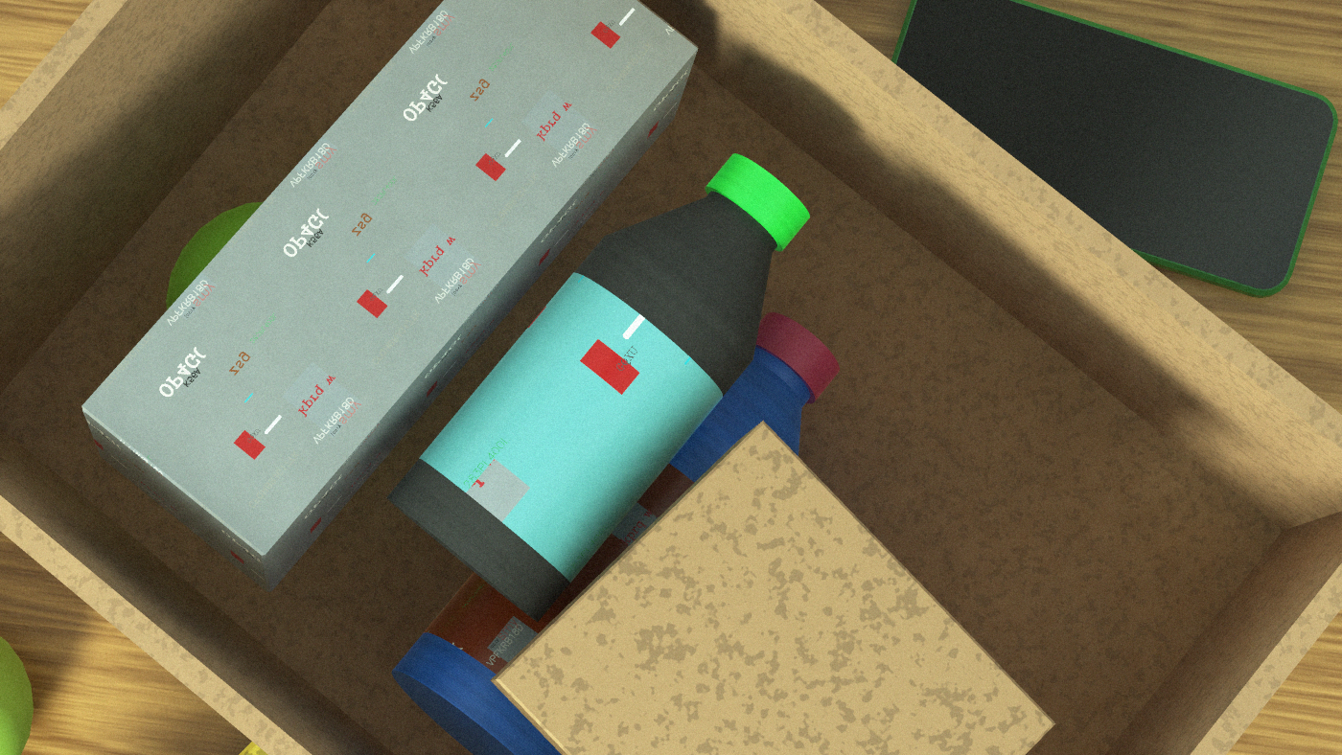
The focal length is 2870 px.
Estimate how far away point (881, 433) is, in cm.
96.5
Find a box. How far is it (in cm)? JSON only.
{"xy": [383, 266], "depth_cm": 84.1}
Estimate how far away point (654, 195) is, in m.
0.976
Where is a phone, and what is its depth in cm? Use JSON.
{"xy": [1135, 133], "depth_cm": 96.9}
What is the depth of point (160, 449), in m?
0.820
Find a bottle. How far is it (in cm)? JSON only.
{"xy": [603, 389], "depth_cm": 82.2}
